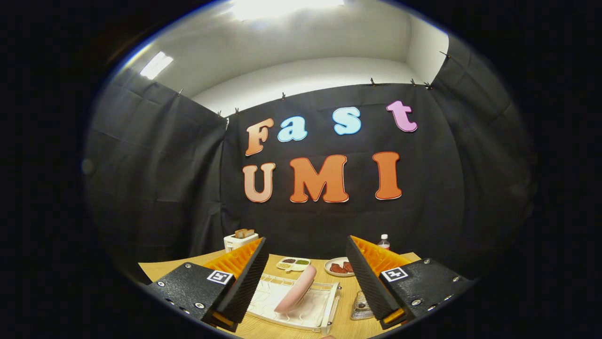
How far away from the viewer does the spot at (x=216, y=177) sit, in centimetres? Digits only.
Answer: 108.5
Given the spot at (x=230, y=275) and the spot at (x=360, y=219), return the one farther from the camera.
Answer: spot at (x=360, y=219)
Find the depth of the spot at (x=400, y=102). Use centimetres. Digits only.
Answer: 80.3
Please compute the straight-line distance between the spot at (x=230, y=275) and the spot at (x=216, y=177). Use centimetres. Digits only.
Answer: 121.9
how much farther is the spot at (x=253, y=124) compared to the spot at (x=366, y=129)
Use centimetres. Digits only.
Answer: 30.5
distance camera the spot at (x=225, y=192)
Use centimetres. Digits only.
Answer: 108.8
Distance of the spot at (x=400, y=102) relative to the spot at (x=253, y=124), in centimetres? Digits only.
Answer: 114.5
